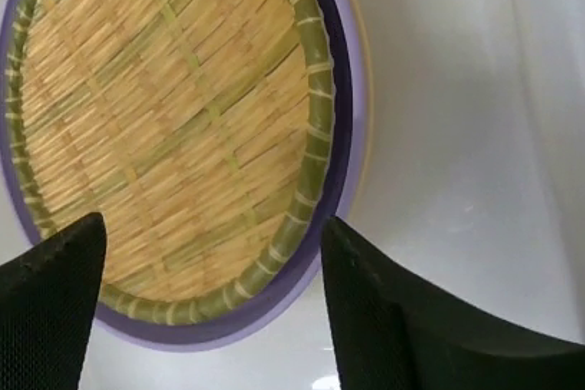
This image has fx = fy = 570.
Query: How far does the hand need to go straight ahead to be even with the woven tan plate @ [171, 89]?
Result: 8.6 cm.
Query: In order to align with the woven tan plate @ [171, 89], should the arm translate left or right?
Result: Left.
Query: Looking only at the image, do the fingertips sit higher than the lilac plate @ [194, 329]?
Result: Yes.
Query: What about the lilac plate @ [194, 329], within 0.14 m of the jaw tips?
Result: Yes.
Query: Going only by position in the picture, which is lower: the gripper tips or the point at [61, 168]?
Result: The gripper tips.
